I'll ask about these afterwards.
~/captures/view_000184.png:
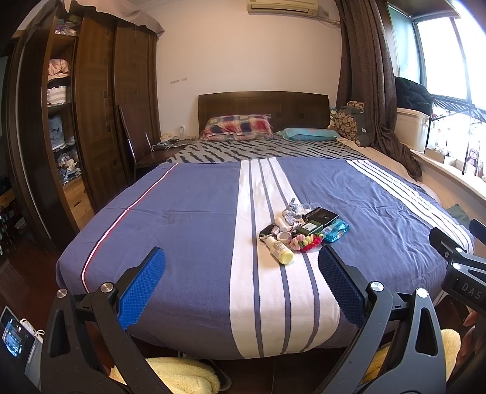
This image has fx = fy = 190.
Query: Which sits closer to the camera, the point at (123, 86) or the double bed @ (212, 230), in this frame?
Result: The double bed @ (212, 230)
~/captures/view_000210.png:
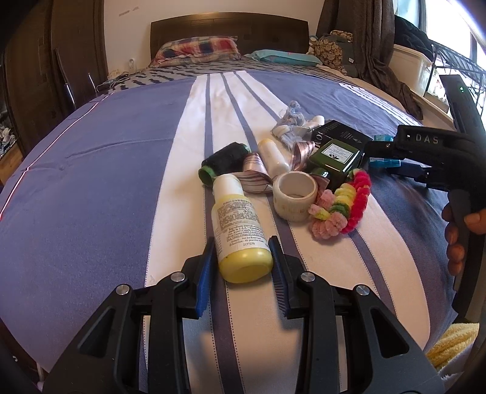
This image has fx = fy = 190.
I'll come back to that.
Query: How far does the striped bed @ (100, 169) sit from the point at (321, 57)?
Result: 180.7 cm
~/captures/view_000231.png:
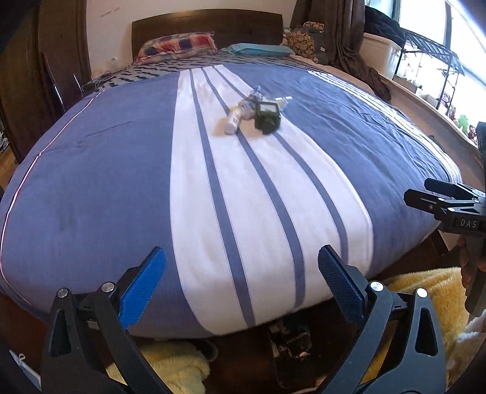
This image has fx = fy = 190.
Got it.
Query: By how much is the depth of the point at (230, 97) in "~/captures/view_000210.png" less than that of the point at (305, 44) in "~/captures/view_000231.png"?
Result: 82.6 cm
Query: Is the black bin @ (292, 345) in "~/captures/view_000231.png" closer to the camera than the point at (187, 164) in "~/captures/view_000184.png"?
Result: Yes
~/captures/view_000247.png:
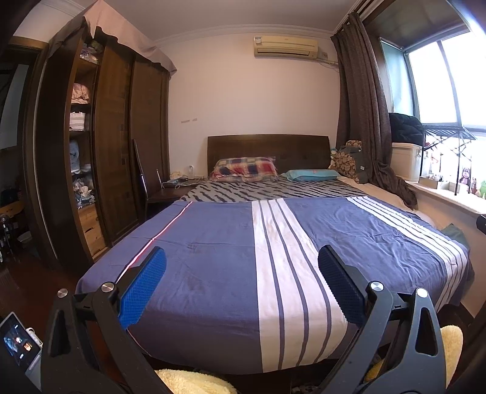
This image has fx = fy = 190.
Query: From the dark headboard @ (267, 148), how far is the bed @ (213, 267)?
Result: 181.5 cm
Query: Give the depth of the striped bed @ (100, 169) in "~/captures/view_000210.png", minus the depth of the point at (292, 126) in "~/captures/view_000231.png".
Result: -10.2 cm
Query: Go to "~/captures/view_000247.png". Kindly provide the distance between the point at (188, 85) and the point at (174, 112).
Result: 40.4 cm
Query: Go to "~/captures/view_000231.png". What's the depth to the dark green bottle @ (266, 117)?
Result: 26.5 cm
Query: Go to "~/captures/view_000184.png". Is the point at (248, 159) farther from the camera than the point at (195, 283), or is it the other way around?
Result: The point at (248, 159)
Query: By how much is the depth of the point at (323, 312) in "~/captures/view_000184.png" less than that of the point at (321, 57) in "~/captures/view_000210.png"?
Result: 95.3 cm
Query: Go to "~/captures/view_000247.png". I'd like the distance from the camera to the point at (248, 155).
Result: 213.4 cm
